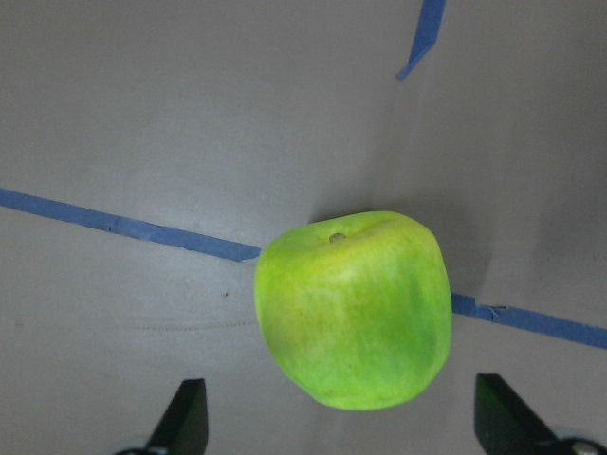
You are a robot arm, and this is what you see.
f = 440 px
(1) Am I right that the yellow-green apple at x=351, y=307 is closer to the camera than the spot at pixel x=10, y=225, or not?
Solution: yes
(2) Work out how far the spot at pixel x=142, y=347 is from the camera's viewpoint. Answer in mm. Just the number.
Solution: 248
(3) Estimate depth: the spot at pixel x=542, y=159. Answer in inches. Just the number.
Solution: 7.9
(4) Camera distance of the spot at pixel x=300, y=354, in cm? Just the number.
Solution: 16.2
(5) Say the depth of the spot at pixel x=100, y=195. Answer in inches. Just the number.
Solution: 9.2
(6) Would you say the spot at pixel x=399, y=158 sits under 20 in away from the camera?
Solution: yes
